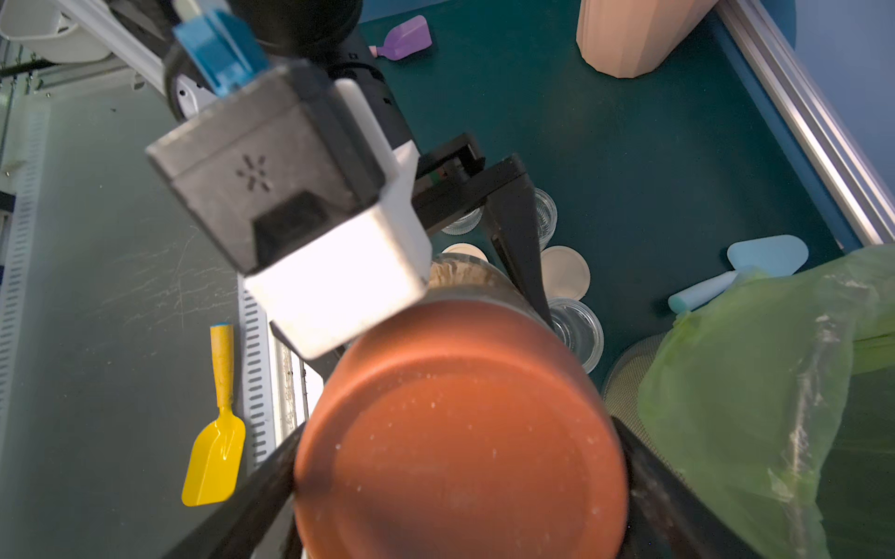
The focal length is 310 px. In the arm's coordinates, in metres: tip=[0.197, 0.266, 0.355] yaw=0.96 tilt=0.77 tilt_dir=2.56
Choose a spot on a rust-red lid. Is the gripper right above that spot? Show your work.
Rust-red lid: pixel (460, 436)
Spot straight below the gripper: (449, 440)
Error right in the picture ~ 0.004 m
Error up in the picture ~ 0.005 m
Picture right, in the arm's axes = (cos(yaw), sin(yaw)) = (cos(0.96), sin(0.96)) = (0.574, 0.819)
Picture up, in the arm's axes = (-sin(yaw), cos(yaw)) = (-0.819, 0.574)
Move = error right * picture right + error up * picture up = 0.004 * (0.574, 0.819) + 0.005 * (-0.819, 0.574) = (-0.002, 0.006) m
Goal = tip + move = (0.197, 0.266) + (-0.002, 0.006) = (0.195, 0.272) m
Length of the move = sqrt((-0.002)**2 + 0.006**2) = 0.006 m
Lined up (within 0.02 m)? 0.006 < 0.02, so yes
